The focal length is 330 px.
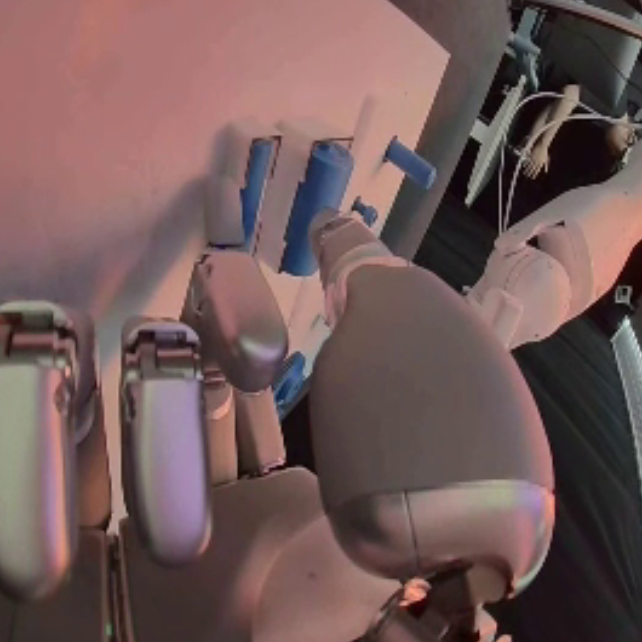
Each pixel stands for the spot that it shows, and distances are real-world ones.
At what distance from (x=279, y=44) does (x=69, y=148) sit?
0.09 meters

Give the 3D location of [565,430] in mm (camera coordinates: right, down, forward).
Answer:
(1195, 442, 1335)

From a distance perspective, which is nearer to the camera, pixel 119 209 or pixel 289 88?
pixel 119 209

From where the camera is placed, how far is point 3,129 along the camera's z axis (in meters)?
0.05

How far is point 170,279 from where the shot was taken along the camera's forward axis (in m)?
0.14

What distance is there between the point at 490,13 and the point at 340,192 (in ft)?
1.30

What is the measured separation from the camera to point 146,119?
0.09 meters

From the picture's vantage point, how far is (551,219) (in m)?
0.35

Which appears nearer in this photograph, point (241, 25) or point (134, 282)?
point (241, 25)

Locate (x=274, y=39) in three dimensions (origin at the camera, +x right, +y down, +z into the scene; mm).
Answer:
(-17, -92, 113)

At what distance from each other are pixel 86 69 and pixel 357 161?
0.606 ft

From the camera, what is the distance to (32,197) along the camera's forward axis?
0.07m

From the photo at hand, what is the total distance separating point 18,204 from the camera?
0.07 meters

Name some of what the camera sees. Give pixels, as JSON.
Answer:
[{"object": "cylinder", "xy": [313, 202]}]

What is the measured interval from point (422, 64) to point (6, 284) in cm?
30.5

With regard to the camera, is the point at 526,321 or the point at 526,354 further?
the point at 526,354

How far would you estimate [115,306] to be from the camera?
0.12m

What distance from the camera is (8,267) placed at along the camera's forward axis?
0.07 metres
